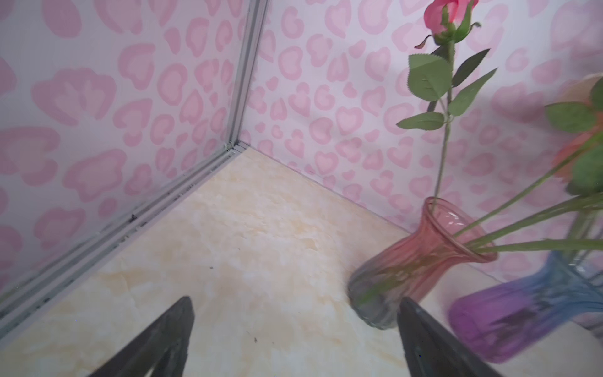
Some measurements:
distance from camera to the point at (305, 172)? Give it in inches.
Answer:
around 26.4 inches
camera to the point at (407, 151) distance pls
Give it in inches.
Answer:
around 21.9 inches
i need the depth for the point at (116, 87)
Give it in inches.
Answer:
around 11.6 inches
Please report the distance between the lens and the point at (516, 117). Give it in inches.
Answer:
around 18.3 inches
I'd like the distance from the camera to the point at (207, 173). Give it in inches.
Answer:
around 20.6 inches
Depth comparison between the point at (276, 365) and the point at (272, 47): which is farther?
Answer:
the point at (272, 47)
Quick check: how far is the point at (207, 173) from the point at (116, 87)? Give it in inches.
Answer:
around 9.9 inches
